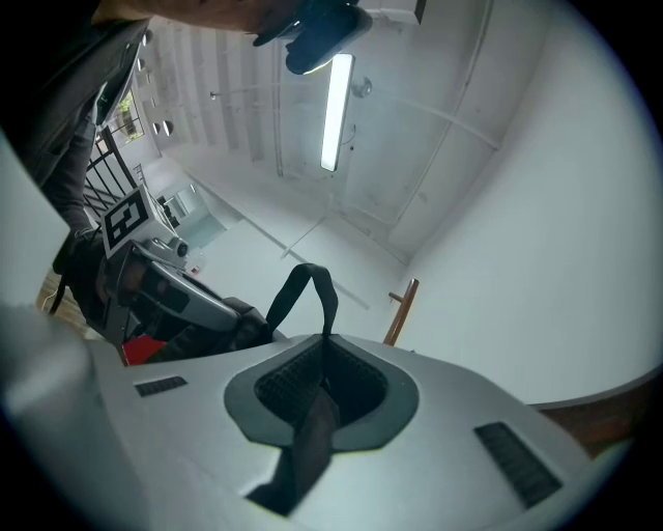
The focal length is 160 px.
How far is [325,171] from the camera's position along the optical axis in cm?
237.8

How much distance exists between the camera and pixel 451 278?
82.3cm

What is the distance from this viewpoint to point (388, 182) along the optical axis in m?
1.749

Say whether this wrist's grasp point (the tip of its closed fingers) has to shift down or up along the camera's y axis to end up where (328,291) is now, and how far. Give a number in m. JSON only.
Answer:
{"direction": "up", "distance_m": 0.029}

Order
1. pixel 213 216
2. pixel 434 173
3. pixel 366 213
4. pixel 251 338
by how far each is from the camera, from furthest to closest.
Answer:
pixel 213 216 > pixel 366 213 > pixel 434 173 > pixel 251 338

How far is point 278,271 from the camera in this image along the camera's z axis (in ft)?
6.139

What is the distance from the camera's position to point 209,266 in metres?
1.762

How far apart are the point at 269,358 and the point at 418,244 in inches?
87.54

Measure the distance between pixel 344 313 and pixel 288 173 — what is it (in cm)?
277.7

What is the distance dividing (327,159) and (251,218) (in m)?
1.443

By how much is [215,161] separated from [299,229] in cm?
330.6

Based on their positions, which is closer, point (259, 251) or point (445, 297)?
point (445, 297)

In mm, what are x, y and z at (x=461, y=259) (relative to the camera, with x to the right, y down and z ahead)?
(818, 1, 806)

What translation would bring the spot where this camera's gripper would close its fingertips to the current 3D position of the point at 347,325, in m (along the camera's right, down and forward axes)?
(0.203, 0.654, 1.510)

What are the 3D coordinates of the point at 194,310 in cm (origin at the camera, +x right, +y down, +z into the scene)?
(-11.6, 4.4, 10.7)

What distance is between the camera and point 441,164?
1.181 m

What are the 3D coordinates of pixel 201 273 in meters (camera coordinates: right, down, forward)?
(-1.636, 0.175, 1.686)

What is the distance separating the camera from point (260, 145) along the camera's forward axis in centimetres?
283.5

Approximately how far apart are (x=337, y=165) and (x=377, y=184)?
1.870 ft

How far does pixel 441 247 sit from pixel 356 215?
141.4cm

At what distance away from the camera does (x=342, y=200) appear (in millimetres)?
2379

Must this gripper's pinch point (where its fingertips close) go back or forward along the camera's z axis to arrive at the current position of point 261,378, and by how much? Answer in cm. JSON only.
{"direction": "back", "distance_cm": 5.2}

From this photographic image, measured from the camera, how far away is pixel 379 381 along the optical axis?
0.201 ft

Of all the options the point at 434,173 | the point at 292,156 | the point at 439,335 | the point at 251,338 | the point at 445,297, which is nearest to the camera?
the point at 251,338

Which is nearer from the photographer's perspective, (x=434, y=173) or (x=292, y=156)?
(x=434, y=173)

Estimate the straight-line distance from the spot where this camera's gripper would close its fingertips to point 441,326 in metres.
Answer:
0.832

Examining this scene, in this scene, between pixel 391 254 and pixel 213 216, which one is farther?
pixel 213 216
